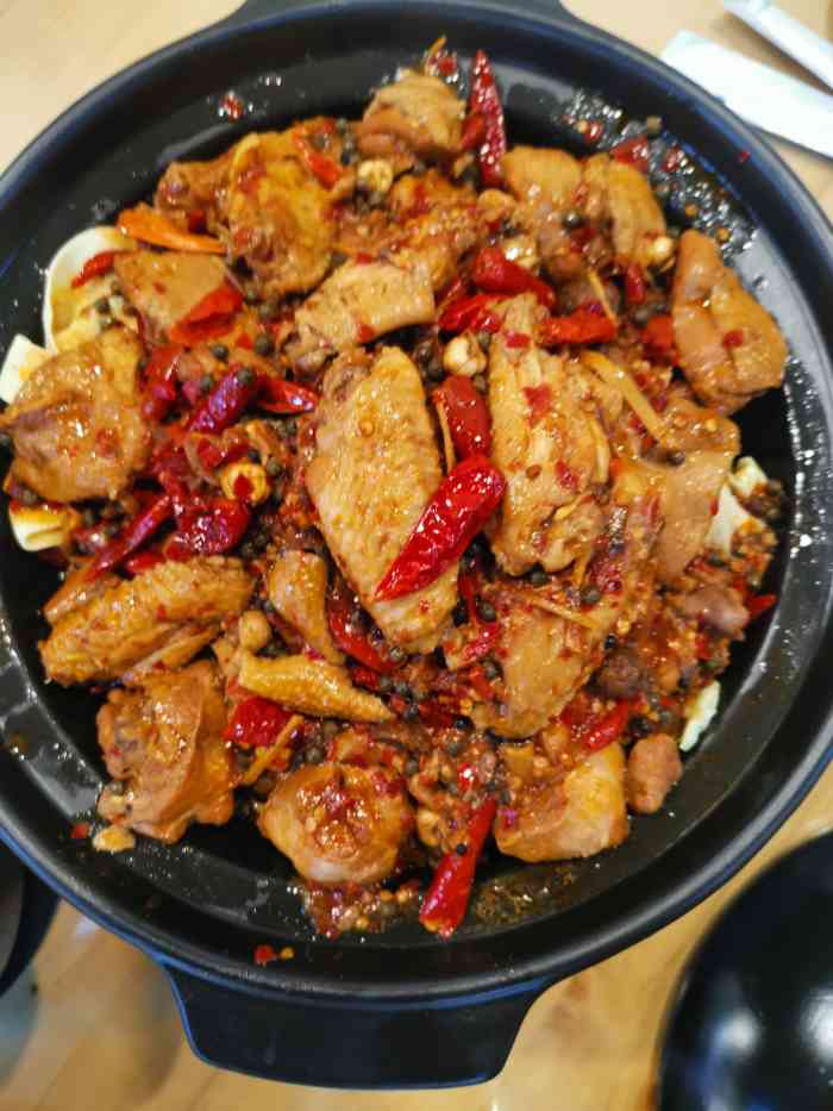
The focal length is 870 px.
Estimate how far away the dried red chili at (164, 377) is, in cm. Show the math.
Endpoints: (163, 344), (158, 421)
Physical span: about 2.5 cm
Span in the image = sqrt((163 - 158)^2 + (421 - 344)^2) = 77 px
Depth = focal length * physical span / span in the image = 870 * 2.5 / 77 = 28.2 cm
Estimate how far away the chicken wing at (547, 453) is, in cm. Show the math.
Endpoints: (535, 299), (544, 570)
Physical span: about 8.9 cm
Span in the image = sqrt((544 - 535)^2 + (570 - 299)^2) = 271 px
Depth = focal length * physical span / span in the image = 870 * 8.9 / 271 = 28.6 cm
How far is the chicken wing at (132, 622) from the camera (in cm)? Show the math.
Endpoints: (43, 668), (242, 565)
Physical span: about 7.0 cm
Span in the image = sqrt((242 - 43)^2 + (668 - 565)^2) = 224 px
Depth = focal length * physical span / span in the image = 870 * 7.0 / 224 = 27.2 cm
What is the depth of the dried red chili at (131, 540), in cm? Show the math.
Endpoints: (91, 576), (171, 499)
Physical span: about 3.6 cm
Span in the image = sqrt((171 - 91)^2 + (576 - 499)^2) = 111 px
Depth = focal length * physical span / span in the image = 870 * 3.6 / 111 = 28.2 cm
